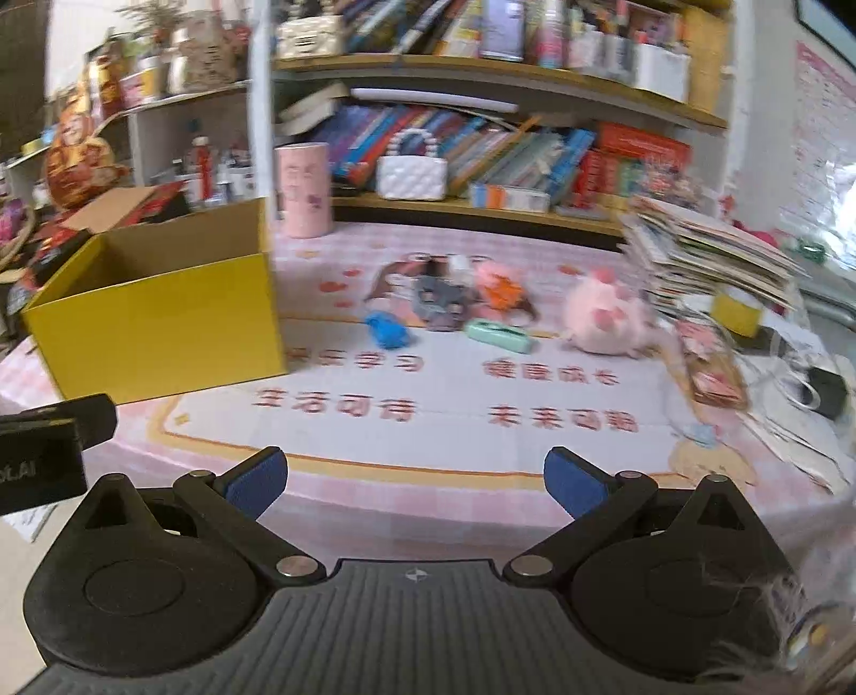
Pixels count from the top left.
Does a 6.8 centimetres opening suffice to grasp the blue toy at <387, 330> across its width? yes
Which of these two is further from the camera: the box at <161, 326>, the mint case at <498, 336>? the mint case
Which is nearer to the camera, would you say: the yellow tape roll at <736, 310> or the pink plush at <608, 316>? the pink plush
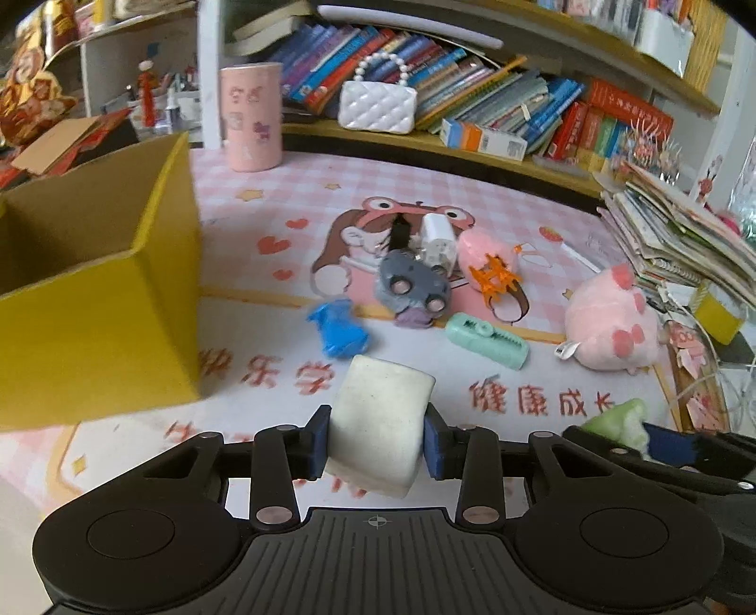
Which of these two is further from the camera: the larger pink plush at <610, 327>, the pink cylinder at <251, 116>? the pink cylinder
Which is nearer to the camera, would you say: the white quilted purse at <378, 107> or the blue toy at <338, 331>? the blue toy
